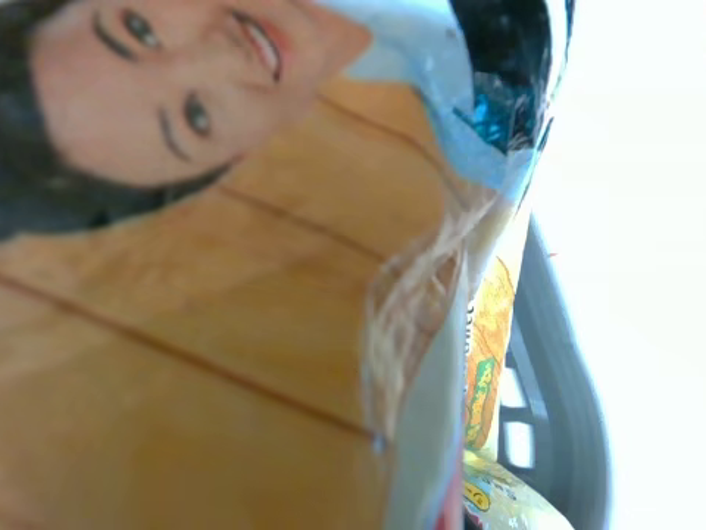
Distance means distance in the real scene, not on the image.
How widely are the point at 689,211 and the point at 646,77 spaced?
124mm

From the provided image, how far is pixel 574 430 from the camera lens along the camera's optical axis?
28.1 cm

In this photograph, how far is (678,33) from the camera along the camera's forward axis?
407 mm

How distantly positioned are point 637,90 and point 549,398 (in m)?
0.310

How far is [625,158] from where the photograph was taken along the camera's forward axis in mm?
457

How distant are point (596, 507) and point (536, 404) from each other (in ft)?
0.201

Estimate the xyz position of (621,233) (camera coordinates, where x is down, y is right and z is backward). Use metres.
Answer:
(-0.031, 0.262, -0.477)

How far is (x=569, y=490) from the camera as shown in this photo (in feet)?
0.883

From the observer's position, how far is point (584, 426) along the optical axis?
28.5 centimetres

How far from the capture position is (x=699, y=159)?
0.421m

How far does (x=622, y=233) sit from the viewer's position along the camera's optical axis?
18.74 inches

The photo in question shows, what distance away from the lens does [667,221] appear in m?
0.448

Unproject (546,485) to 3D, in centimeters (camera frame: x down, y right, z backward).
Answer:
(12.5, 10.9, -27.4)

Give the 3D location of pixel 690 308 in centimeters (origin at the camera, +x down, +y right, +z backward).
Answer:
(4.0, 31.2, -45.4)

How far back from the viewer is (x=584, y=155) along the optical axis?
1.574 ft

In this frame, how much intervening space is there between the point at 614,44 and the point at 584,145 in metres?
0.090

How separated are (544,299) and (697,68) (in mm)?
271
